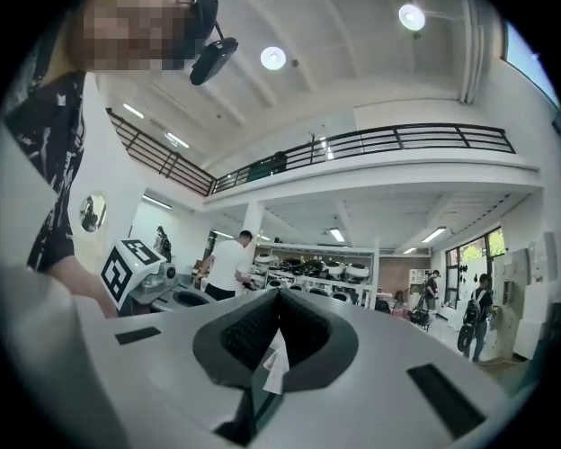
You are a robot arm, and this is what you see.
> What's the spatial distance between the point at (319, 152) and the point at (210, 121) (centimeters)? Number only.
509.2
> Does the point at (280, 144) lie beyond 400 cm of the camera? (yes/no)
yes
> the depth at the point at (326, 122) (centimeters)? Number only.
411.6
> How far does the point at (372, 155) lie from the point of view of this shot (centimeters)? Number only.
154.3
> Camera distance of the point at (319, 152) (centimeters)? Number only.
249.5
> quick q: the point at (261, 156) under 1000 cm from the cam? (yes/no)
yes
